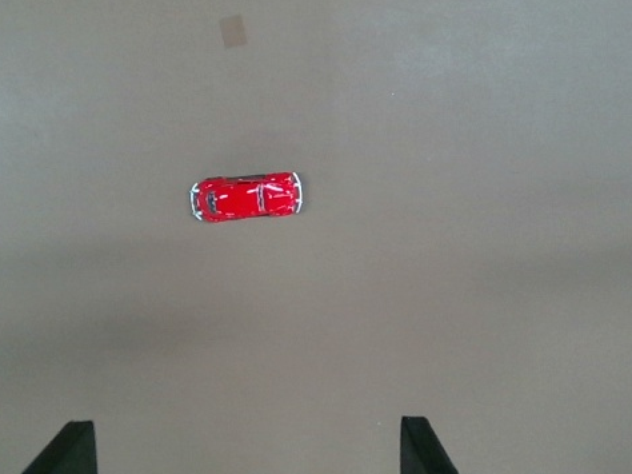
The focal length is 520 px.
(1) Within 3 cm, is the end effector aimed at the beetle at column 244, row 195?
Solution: no
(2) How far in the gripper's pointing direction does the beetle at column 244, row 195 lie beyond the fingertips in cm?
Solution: 37.0 cm
